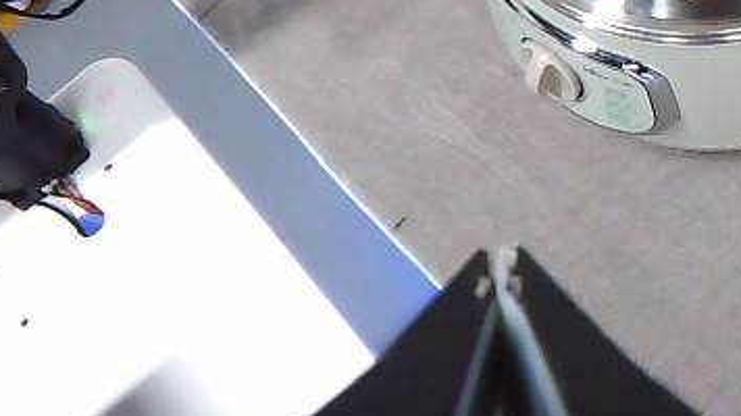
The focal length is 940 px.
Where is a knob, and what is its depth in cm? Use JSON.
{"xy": [548, 75], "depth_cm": 45.7}
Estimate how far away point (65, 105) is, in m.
0.626
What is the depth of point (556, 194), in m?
0.526
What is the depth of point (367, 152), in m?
0.564
